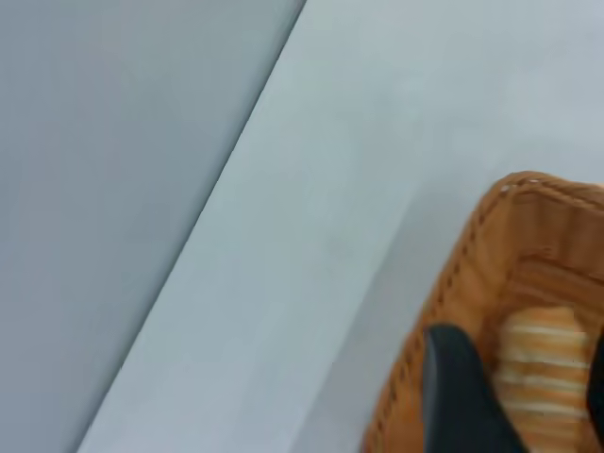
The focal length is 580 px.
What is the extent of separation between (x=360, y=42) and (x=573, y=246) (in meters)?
0.307

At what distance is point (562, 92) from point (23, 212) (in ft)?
1.582

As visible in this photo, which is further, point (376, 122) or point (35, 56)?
point (376, 122)

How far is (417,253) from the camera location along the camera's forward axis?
534mm

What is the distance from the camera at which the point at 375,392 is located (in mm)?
512

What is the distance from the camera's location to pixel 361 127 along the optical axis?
592mm

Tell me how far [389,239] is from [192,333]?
0.736ft

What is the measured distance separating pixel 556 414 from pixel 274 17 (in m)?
0.490

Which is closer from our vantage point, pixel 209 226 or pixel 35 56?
pixel 35 56

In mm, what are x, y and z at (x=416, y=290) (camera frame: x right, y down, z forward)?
(98, 51, 524)

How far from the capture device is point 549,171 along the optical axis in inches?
20.46

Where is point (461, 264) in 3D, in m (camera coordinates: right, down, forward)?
(0.117, 0.024, 0.441)

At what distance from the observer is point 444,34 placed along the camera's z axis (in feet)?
1.946

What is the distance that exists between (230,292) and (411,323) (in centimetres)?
19.1

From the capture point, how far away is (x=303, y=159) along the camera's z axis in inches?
23.89

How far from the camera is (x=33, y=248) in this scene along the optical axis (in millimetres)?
487

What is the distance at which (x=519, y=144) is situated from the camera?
0.538 metres

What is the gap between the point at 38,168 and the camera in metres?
0.462

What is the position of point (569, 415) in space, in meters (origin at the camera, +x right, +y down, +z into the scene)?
(0.189, 0.132, 0.422)

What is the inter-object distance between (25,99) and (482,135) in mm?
392
